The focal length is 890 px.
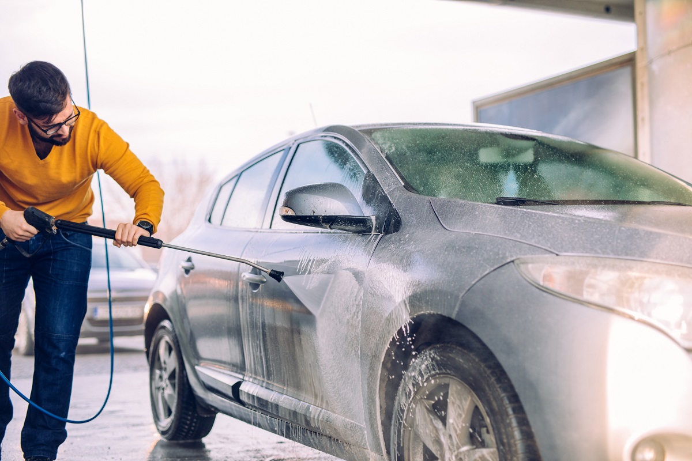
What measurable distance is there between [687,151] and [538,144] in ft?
13.9

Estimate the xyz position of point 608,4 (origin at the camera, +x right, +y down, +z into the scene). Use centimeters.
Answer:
(270, -232, 910)

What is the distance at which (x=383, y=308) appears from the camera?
2.93 metres

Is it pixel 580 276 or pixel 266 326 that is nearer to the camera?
pixel 580 276

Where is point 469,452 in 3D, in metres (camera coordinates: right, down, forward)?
(0.36, 0.64, 2.55)

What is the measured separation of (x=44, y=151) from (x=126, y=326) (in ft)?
27.0

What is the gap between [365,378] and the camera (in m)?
3.00

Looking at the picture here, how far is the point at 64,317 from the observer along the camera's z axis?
4.07 meters

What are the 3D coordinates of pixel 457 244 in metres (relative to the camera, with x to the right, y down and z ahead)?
(0.34, 0.04, 2.70)

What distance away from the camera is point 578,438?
2166 millimetres

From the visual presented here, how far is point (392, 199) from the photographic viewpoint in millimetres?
3180

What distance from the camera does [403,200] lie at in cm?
313

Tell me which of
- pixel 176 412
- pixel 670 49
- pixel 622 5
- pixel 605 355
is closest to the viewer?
pixel 605 355

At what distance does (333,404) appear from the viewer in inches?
128

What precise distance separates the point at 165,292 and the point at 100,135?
4.18 ft

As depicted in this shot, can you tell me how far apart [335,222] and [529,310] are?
3.48 ft

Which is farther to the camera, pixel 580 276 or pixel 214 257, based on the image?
pixel 214 257

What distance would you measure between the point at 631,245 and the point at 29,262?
281 cm

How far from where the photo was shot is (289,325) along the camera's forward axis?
138 inches

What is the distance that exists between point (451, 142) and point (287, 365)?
114 centimetres

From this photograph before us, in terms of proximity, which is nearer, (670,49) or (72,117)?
(72,117)

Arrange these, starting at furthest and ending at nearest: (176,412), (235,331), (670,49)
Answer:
1. (670,49)
2. (176,412)
3. (235,331)

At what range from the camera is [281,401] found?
362cm
